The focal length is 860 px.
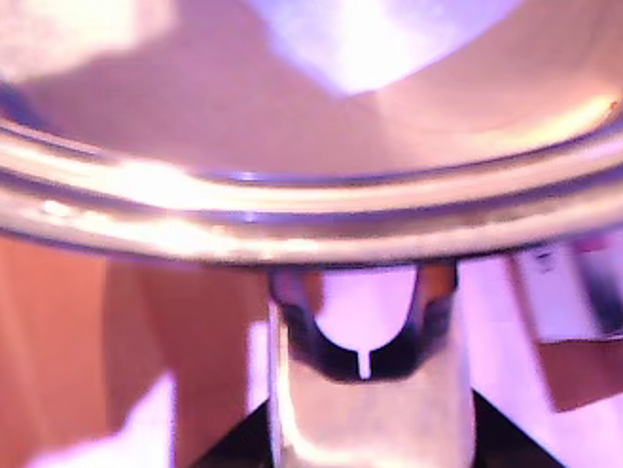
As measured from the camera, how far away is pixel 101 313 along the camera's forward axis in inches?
13.82

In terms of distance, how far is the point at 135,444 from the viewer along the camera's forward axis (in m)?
0.35

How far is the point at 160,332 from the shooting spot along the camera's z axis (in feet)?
1.16

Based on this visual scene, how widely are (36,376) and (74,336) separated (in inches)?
0.80

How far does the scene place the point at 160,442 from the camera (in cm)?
34.9

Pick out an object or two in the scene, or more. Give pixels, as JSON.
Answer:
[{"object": "long handle", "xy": [368, 423]}]

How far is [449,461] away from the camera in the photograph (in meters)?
0.09

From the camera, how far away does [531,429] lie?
0.39 meters

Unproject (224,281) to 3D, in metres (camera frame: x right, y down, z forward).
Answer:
(-0.036, 0.020, 0.360)

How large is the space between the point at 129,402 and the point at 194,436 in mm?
29

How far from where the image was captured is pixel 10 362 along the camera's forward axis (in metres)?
0.34

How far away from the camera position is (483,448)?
0.351 ft

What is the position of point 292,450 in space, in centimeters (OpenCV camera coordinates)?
(-0.2, 2.3, 9.2)

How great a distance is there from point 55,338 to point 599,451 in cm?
24.4
